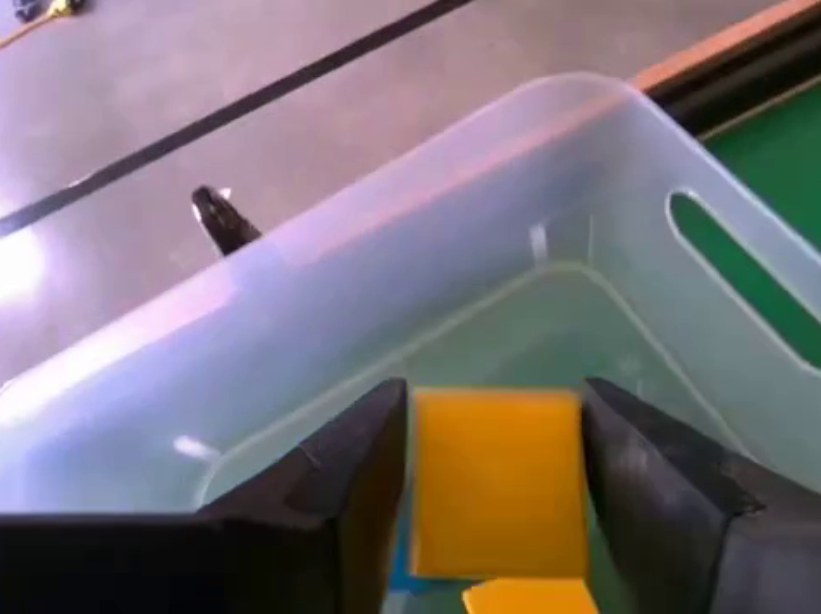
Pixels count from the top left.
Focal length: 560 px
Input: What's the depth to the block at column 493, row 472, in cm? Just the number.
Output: 9.1
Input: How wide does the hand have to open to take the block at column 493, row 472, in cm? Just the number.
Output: 2.8
